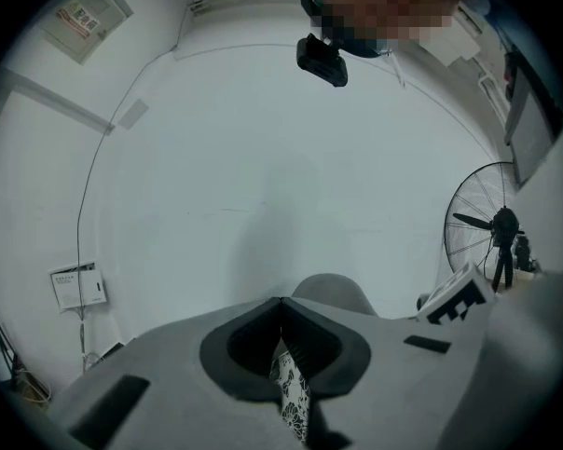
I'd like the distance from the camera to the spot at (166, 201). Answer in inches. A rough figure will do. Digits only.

21

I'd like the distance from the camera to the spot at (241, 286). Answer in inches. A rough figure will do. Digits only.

22

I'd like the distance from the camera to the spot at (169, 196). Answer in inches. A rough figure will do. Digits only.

21

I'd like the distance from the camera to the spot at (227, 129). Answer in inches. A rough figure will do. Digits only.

22

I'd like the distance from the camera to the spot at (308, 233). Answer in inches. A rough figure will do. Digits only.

22

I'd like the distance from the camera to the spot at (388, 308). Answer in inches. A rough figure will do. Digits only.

24

